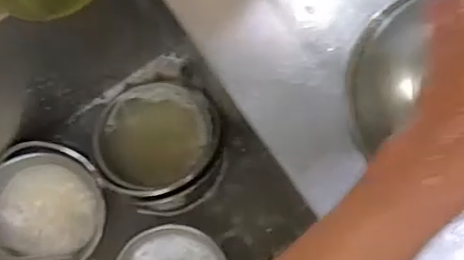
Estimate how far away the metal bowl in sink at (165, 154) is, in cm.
72.6
